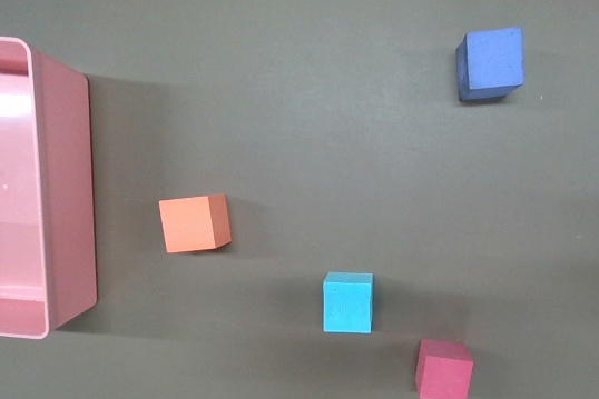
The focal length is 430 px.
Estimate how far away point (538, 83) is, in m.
0.517
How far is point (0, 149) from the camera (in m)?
0.549
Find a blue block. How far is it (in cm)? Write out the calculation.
Pixel: (491, 65)
Edges: (487, 30), (492, 96)
Size in the image = √((492 − 487)² + (96 − 30)²) = 66 px
Physical size ≈ 6.9 cm
Distance from the camera = focal length × physical size ÷ size in the image = 430 × 6.9 ÷ 66 = 45.0 cm
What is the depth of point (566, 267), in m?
0.557
